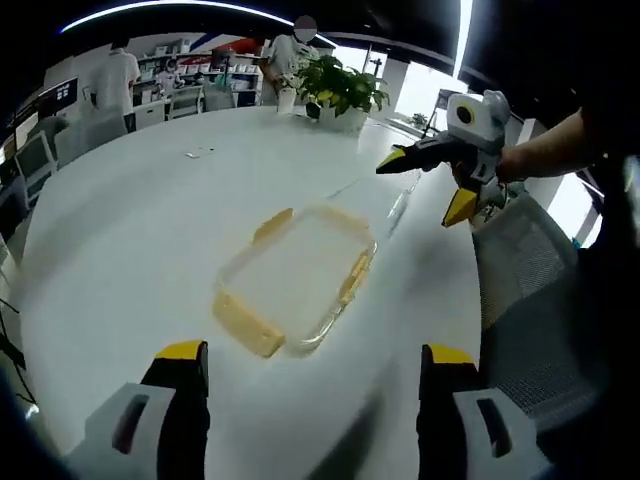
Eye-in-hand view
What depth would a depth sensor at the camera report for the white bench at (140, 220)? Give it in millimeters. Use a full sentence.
The white bench at (140, 220) has a depth from the camera of 212 mm.

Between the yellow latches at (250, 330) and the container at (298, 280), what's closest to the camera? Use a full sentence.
Between the yellow latches at (250, 330) and the container at (298, 280), the one that comes first in depth is the yellow latches.

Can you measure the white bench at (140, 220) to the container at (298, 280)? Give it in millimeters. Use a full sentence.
The 3D distance between the white bench at (140, 220) and the container at (298, 280) comes to 232 mm.

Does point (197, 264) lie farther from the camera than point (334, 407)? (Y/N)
Y

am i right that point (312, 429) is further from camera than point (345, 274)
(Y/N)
N

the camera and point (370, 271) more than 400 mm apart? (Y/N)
N

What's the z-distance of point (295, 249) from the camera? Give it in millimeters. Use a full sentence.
The camera sees point (295, 249) at a depth of 234 mm.

